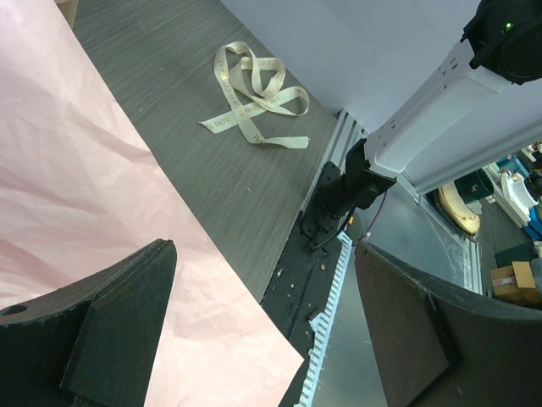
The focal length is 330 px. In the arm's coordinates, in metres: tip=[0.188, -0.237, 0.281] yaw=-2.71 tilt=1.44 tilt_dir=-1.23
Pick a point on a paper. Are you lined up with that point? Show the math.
Paper: at (87, 195)
Spot straight below the gripper: (120, 333)
Error right in the image ≈ -0.070 m
Error up in the image ≈ 0.093 m
Image right, in the arm's axes = (cos(yaw), sin(yaw)) = (cos(-2.71), sin(-2.71)) = (-0.908, -0.418)
Image up, in the arm's axes = (-sin(yaw), cos(yaw)) = (0.418, -0.908)
Move = error right × image right + error up × image up = -0.070 × (-0.908, -0.418) + 0.093 × (0.418, -0.908) = (0.102, -0.055) m
Target = tip + move = (0.188, -0.237) + (0.102, -0.055) = (0.290, -0.292) m
Length of the move = √(0.102² + (-0.055)²) = 0.116 m
Lined up (within 0.02 m)? 0.116 ≥ 0.02, so no
